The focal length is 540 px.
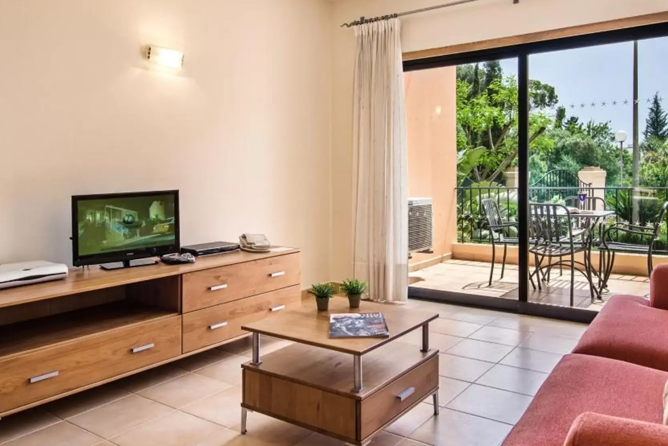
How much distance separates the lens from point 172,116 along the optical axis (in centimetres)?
376

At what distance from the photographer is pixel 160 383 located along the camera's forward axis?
314cm

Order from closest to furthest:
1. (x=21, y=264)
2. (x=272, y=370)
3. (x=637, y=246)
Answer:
(x=272, y=370), (x=21, y=264), (x=637, y=246)

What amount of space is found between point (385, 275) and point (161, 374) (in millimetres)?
2029

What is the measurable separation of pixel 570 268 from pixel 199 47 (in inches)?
131

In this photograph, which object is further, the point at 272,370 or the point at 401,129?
the point at 401,129

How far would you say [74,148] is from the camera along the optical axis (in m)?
3.26

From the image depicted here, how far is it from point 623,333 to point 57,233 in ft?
9.71

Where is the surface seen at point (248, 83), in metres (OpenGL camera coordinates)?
(-0.66, 1.12, -4.27)

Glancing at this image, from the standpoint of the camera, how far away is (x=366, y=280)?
4734 millimetres

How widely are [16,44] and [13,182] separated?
0.75 m

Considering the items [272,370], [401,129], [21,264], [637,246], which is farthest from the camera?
[401,129]

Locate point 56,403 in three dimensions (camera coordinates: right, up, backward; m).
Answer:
(-1.39, -0.90, -2.91)

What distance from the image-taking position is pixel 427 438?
2374 mm

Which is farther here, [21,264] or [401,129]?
[401,129]

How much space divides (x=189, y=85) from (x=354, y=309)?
2.15m

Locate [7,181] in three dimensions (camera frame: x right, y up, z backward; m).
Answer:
(-1.72, 0.23, -3.00)

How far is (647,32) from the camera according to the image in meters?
3.50

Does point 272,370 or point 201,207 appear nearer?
point 272,370

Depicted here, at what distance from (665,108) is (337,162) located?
9.04ft

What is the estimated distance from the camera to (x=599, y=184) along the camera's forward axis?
12.8 ft

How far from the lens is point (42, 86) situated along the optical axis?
3104 millimetres

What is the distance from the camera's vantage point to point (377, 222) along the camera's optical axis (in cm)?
465
